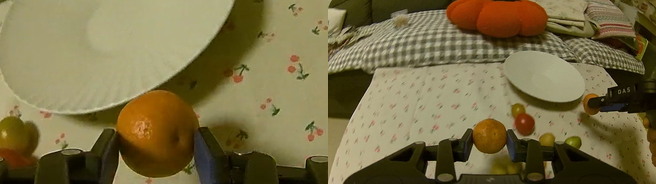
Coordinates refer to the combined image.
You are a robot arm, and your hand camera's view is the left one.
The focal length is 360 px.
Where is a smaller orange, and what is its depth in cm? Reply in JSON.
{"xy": [157, 134], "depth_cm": 13.4}
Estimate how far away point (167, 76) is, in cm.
21.5
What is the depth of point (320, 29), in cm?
24.0
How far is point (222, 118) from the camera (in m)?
0.229
